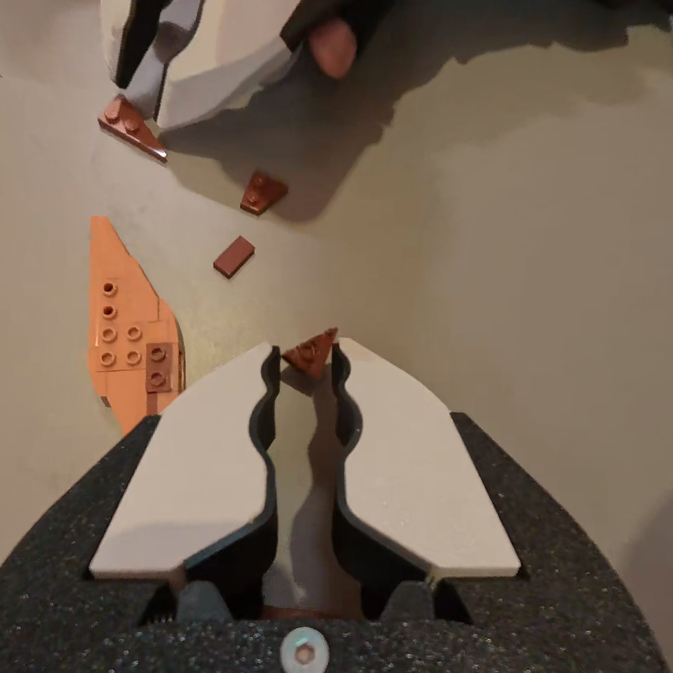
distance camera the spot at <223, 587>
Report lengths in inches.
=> The depth is 2.6 in.
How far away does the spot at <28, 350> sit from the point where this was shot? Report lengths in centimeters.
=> Roughly 12.8 cm from the viewpoint.
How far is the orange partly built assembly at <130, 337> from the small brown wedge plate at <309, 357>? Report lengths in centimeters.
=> Looks like 5.8 cm.
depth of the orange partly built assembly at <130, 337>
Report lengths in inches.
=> I'd say 5.0 in.
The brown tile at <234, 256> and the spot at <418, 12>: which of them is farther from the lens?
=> Probably the spot at <418, 12>.
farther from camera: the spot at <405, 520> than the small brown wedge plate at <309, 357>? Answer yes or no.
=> No.
